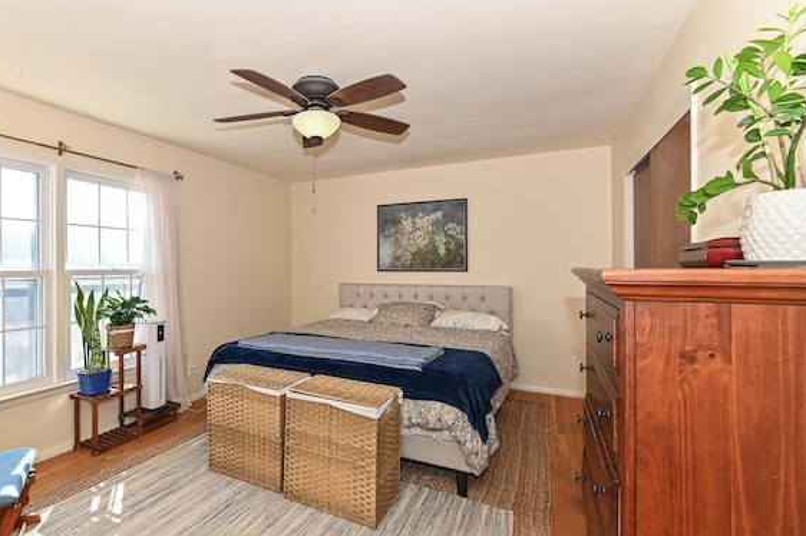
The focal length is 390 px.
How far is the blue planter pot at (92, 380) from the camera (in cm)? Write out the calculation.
Edge pixels: (78, 381), (110, 381)
True size ≈ 24.5 cm
Apparent size = 110 − 78 = 32 px
Depth = focal length × true size ÷ apparent size = 390 × 24.5 ÷ 32 = 298.6 cm
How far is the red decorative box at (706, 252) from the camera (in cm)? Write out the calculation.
Edge pixels: (678, 260), (741, 248)
True size ≈ 14.0 cm
Apparent size = √((741 − 678)² + (260 − 248)²) = 64 px
Depth = focal length × true size ÷ apparent size = 390 × 14.0 ÷ 64 = 85.3 cm
